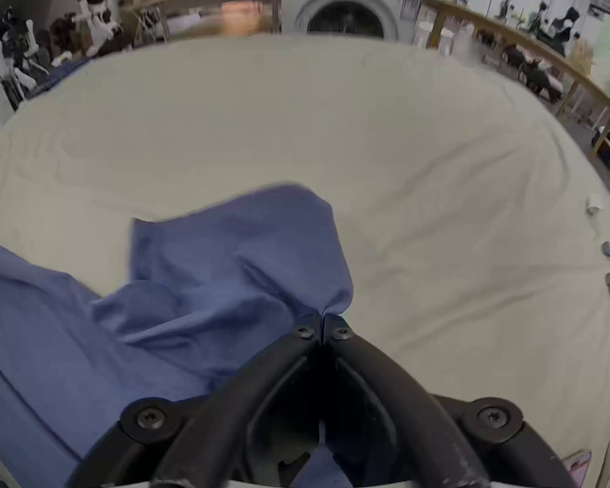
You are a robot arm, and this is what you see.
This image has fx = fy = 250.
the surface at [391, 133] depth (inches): 10
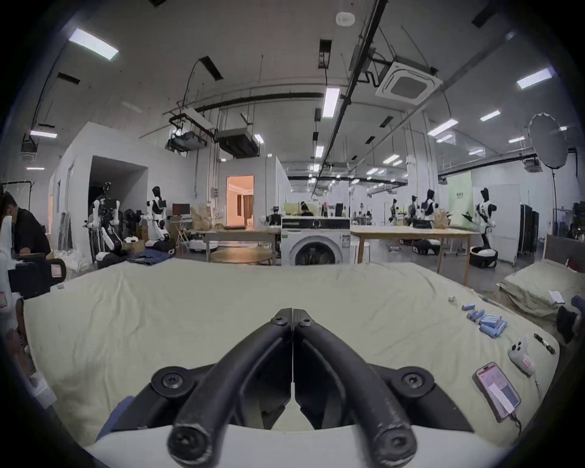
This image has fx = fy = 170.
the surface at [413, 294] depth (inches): 21
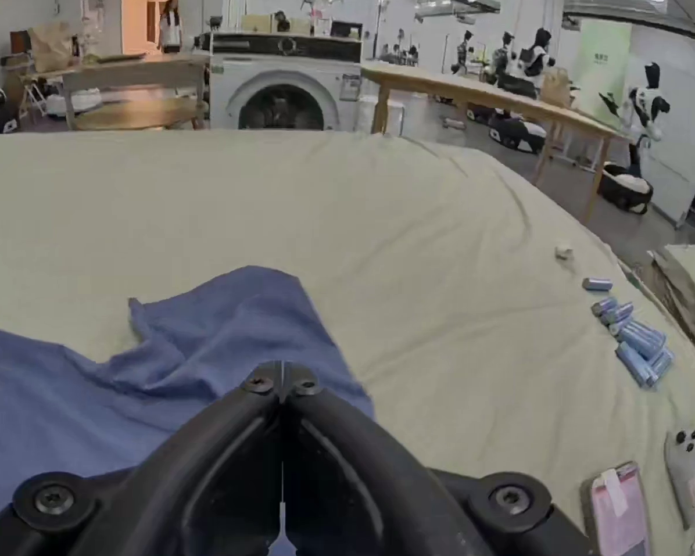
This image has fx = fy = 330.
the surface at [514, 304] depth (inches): 15
